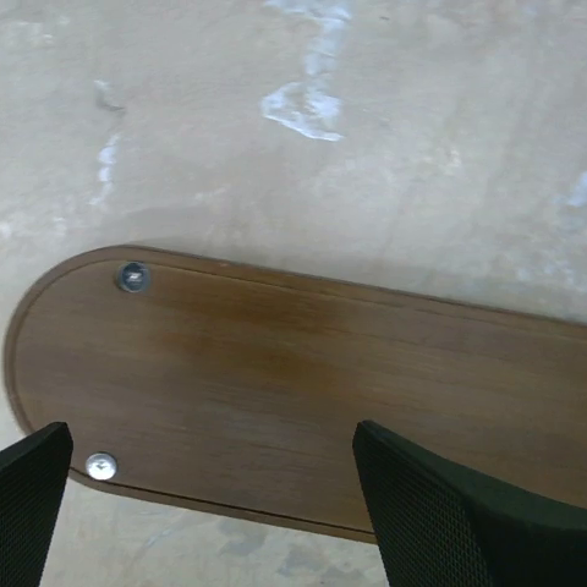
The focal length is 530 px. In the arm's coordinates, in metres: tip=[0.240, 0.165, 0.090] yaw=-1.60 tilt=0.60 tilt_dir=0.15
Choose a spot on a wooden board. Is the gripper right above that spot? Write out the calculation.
Wooden board: at (213, 376)
Going straight down, the gripper lands at: (231, 373)
Offset right in the image ~ -0.006 m
Offset up in the image ~ -0.001 m
Image right, in the arm's axes = (cos(yaw), sin(yaw)) = (cos(-1.60), sin(-1.60)) = (-0.029, -1.000)
Image up, in the arm's axes = (-sin(yaw), cos(yaw)) = (1.000, -0.029)
Move = offset right * image right + offset up * image up = -0.006 * (-0.029, -1.000) + (-0.001) * (1.000, -0.029) = (-0.001, 0.006) m
Goal = tip + move = (0.240, 0.165) + (-0.001, 0.006) = (0.239, 0.171) m
Distance to move = sqrt((-0.001)**2 + 0.006**2) = 0.006 m
Lined up (within 0.02 m)? 0.006 < 0.02, so yes
